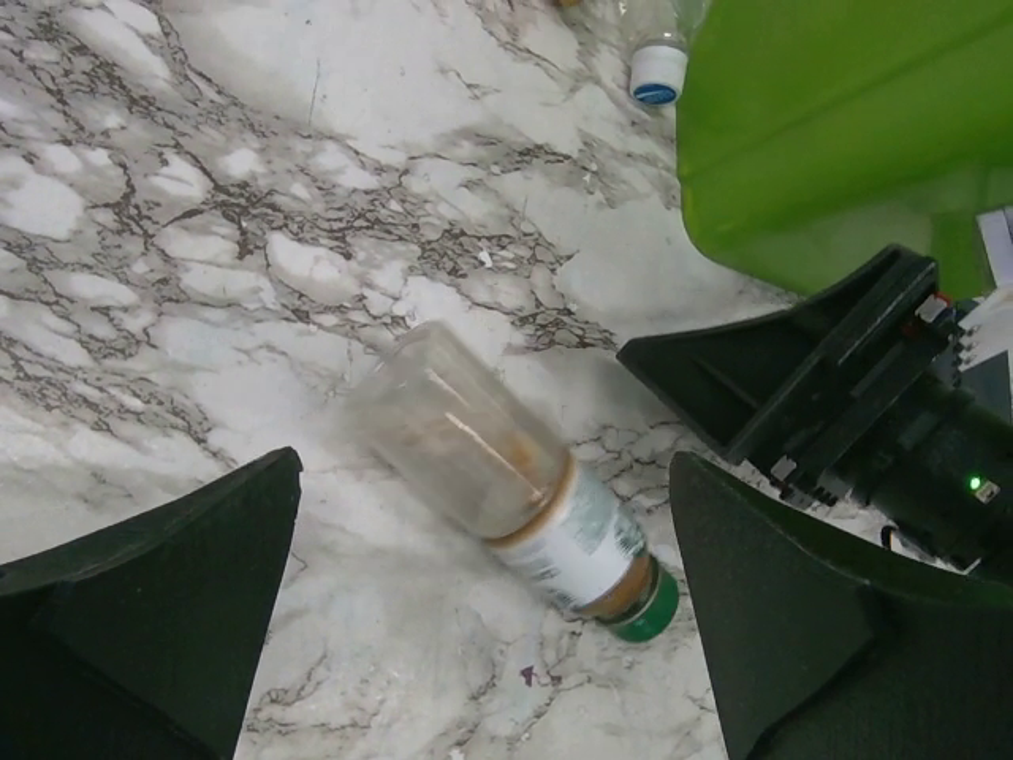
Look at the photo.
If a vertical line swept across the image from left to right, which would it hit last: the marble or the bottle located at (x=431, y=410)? The bottle
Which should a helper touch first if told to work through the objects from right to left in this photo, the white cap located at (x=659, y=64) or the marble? The white cap
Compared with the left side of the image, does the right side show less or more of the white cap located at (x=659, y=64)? More
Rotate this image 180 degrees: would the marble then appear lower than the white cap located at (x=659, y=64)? No
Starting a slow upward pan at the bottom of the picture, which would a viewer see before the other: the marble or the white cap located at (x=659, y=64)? The marble
